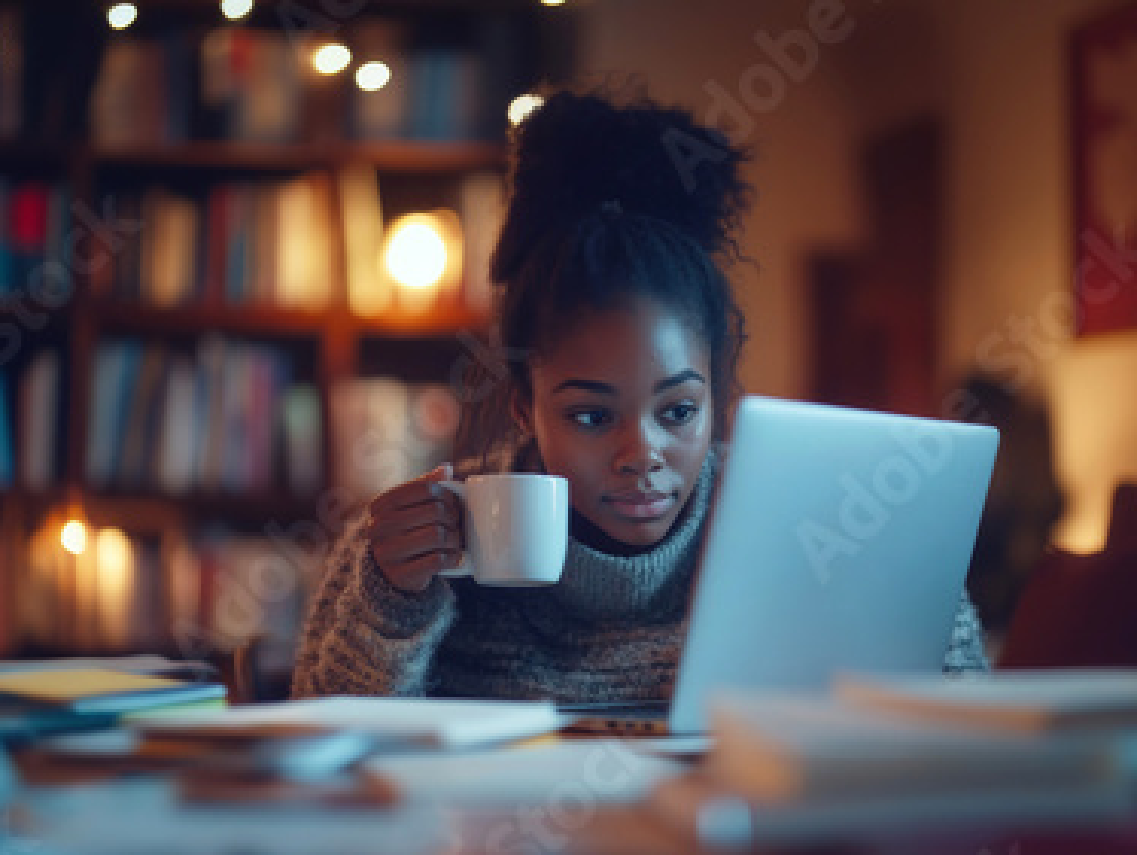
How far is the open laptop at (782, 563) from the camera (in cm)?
89.4
